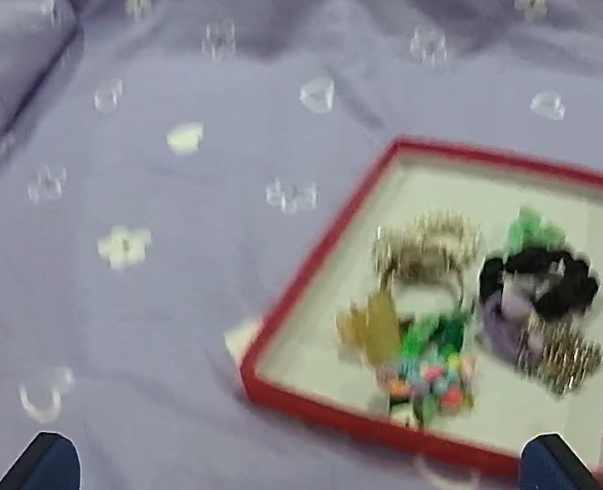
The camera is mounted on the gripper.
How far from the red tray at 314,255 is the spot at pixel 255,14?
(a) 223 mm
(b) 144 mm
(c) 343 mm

(c)

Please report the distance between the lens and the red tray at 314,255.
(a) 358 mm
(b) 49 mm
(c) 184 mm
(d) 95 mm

(a)

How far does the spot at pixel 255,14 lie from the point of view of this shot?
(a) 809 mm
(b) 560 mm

(b)

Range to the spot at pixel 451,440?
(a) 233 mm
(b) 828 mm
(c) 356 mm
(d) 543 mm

(a)

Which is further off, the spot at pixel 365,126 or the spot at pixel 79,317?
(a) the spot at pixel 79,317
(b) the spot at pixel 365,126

(b)

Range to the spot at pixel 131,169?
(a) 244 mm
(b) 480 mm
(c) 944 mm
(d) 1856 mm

(b)

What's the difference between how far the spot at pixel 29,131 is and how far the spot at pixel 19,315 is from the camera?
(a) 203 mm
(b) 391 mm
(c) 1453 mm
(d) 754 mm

(a)

